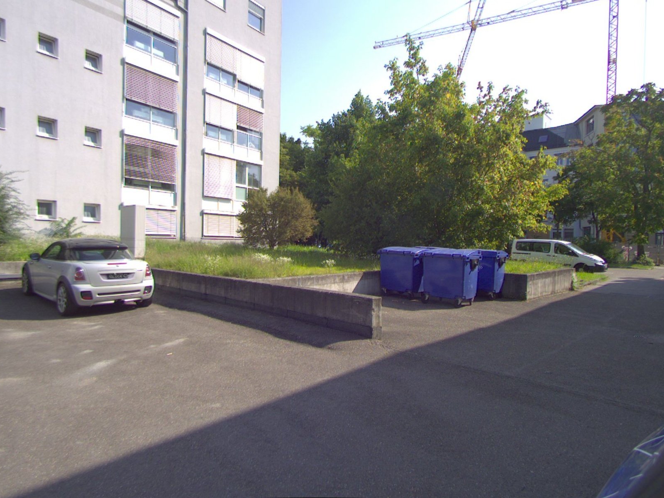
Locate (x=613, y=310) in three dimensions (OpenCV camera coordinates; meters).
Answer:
(6.71, 1.40, 10.12)

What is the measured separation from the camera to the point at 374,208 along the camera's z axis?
16.0 metres

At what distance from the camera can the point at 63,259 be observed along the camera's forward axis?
777 cm

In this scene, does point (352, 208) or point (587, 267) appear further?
point (587, 267)

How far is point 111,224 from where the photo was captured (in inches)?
690

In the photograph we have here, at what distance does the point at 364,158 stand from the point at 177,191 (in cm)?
985

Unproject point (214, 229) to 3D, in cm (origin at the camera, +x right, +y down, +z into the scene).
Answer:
(-639, -102, 2211)

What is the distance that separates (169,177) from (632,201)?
3687 centimetres

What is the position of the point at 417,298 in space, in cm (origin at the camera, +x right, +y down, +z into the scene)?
(223, 125, 1093)

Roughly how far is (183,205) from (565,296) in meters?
16.9

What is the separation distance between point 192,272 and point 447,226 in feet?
35.4

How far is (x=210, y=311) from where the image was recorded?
7.67 m

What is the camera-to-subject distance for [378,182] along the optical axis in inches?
603

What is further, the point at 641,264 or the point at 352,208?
the point at 641,264

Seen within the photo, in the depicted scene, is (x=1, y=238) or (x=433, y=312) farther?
(x=1, y=238)

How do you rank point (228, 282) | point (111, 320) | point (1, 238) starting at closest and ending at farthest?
point (111, 320) < point (228, 282) < point (1, 238)

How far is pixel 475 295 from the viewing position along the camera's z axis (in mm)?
10289

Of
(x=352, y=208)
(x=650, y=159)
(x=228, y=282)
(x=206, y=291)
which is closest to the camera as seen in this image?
(x=228, y=282)

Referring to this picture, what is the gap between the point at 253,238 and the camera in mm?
19224

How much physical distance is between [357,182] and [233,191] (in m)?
9.27

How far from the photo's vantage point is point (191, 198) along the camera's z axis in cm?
2088

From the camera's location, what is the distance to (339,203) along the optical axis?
54.6ft

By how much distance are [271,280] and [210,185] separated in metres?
14.8
